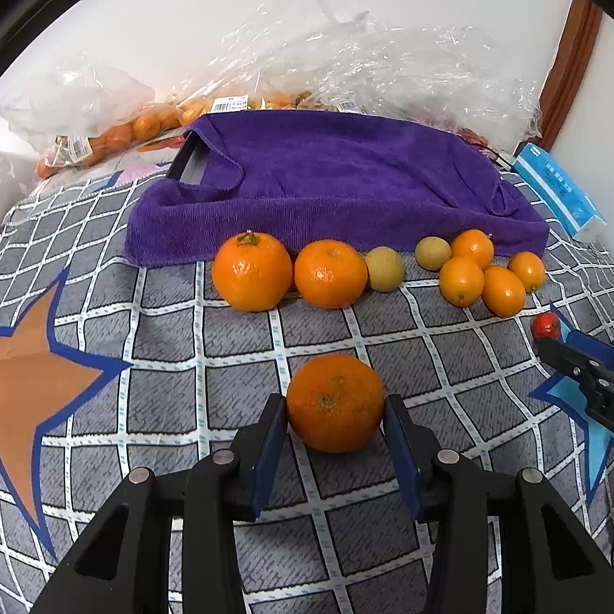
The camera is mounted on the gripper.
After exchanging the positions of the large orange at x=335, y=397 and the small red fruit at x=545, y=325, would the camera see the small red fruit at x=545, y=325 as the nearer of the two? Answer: Yes
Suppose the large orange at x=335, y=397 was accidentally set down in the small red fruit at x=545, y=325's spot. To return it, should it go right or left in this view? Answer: Left
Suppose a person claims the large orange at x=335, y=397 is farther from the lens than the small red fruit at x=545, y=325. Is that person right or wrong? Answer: Wrong
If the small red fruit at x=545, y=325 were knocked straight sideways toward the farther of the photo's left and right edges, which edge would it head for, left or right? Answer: Left
